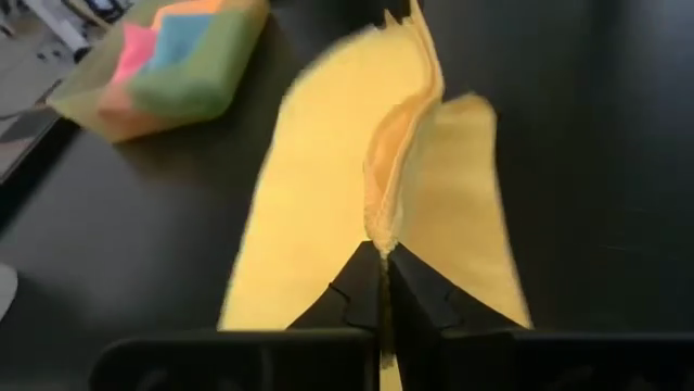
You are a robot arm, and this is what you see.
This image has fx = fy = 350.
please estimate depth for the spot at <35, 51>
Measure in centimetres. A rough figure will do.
Estimated at 382 centimetres.
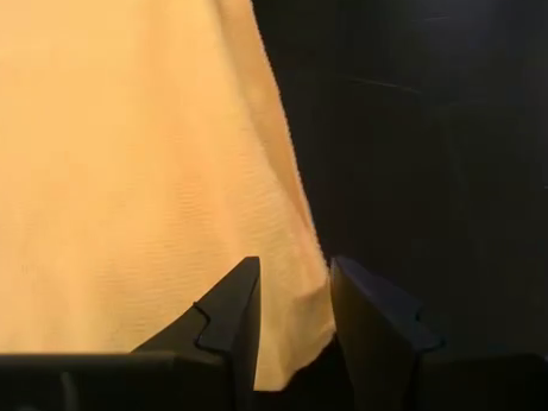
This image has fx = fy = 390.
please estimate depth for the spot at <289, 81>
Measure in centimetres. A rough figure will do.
Estimated at 17 centimetres.
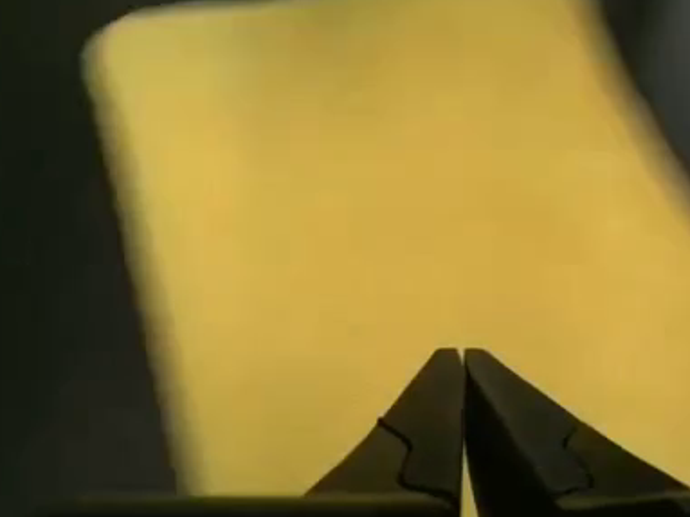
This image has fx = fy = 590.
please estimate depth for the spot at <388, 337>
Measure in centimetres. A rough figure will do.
Estimated at 15 centimetres.
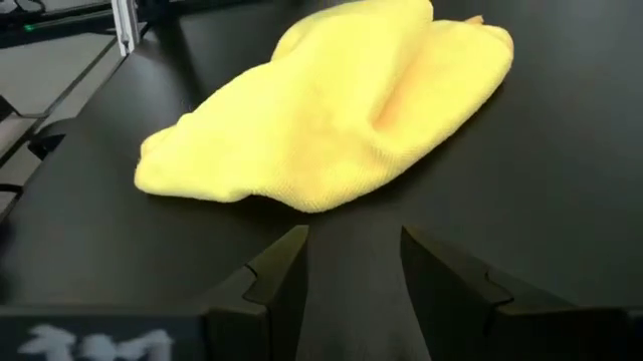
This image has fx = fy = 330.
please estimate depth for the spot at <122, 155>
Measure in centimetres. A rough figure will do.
Estimated at 26 centimetres.
